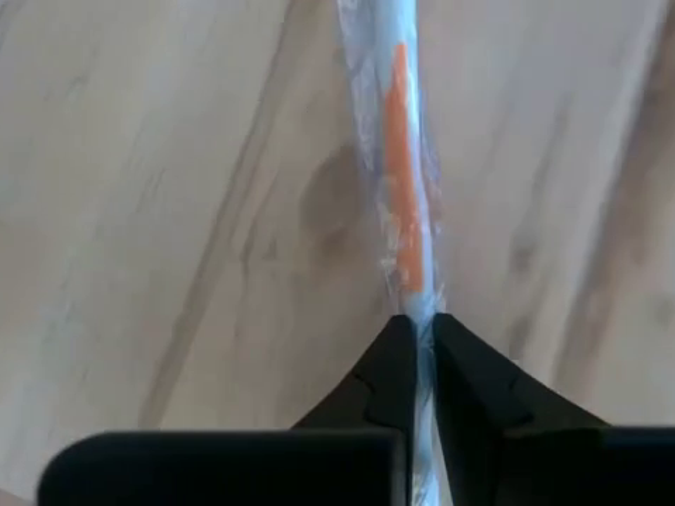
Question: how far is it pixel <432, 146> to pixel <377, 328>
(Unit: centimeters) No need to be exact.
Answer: 5 centimeters

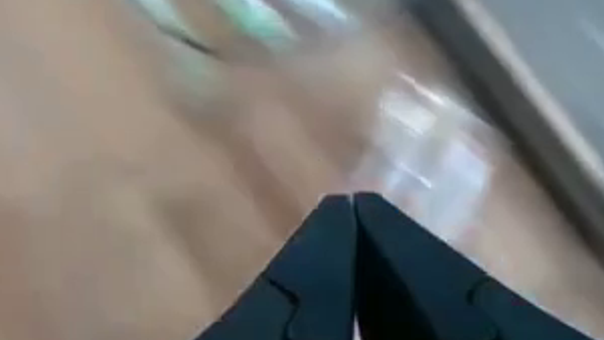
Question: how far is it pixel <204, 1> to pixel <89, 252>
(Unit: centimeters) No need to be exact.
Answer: 14 centimeters

